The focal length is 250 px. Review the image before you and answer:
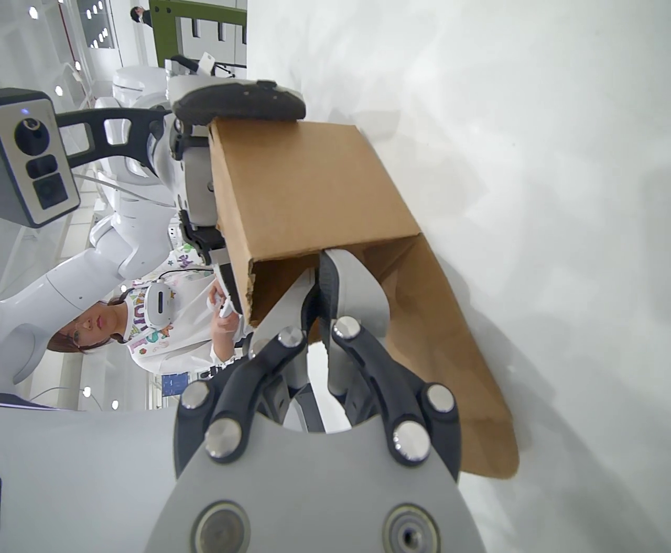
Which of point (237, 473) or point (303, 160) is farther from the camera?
point (303, 160)

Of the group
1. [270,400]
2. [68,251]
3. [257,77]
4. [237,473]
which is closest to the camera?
[237,473]

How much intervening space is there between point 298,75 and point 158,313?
2.819 feet

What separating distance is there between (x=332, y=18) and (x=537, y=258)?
0.184m

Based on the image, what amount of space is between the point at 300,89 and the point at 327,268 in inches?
7.61

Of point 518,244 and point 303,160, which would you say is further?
point 303,160

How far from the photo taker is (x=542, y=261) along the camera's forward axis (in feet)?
0.227

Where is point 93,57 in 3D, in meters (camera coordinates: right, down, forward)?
(-4.524, -3.869, 4.203)

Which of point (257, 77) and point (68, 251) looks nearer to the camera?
point (257, 77)

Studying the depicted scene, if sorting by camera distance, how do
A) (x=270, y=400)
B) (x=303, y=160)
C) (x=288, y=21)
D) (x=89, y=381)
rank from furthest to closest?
1. (x=89, y=381)
2. (x=288, y=21)
3. (x=303, y=160)
4. (x=270, y=400)

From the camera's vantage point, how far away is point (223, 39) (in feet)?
3.644

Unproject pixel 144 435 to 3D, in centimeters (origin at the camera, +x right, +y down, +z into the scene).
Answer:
(-29.2, 27.2, 36.2)

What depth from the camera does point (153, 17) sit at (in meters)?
0.505

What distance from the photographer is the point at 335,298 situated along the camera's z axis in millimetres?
93

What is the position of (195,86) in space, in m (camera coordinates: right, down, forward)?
(-0.053, -0.069, 0.094)

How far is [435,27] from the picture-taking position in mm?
88

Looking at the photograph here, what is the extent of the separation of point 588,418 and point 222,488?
0.310ft

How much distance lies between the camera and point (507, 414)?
84 millimetres

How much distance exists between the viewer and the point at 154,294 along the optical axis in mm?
808

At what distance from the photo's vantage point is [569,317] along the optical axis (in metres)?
0.064

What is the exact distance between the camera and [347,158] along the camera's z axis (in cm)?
12.7

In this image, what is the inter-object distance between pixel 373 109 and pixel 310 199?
0.219ft

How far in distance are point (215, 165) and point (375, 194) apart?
0.264 feet
